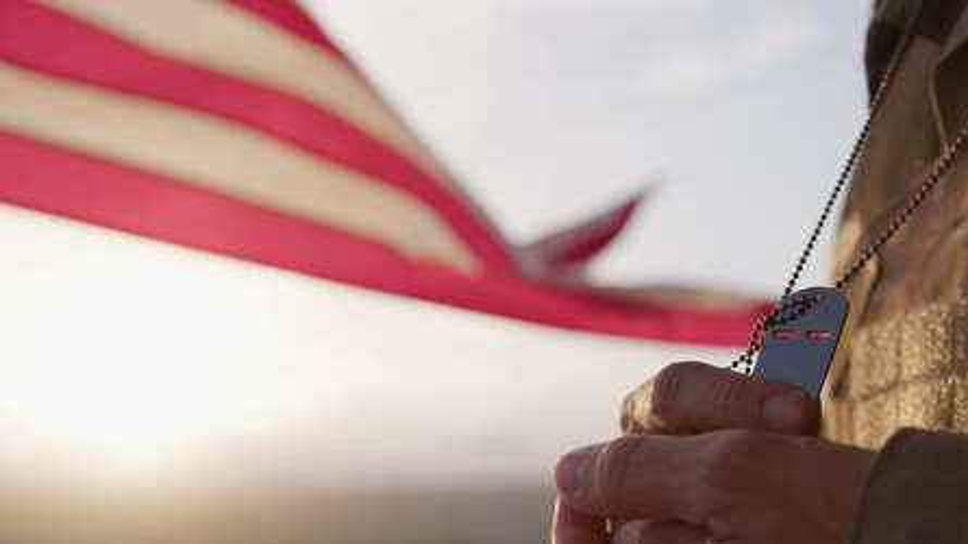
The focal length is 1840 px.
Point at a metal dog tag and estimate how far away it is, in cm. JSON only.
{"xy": [803, 340], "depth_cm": 60.0}
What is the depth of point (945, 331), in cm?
68.9
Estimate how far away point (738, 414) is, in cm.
54.5
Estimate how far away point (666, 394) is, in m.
0.564
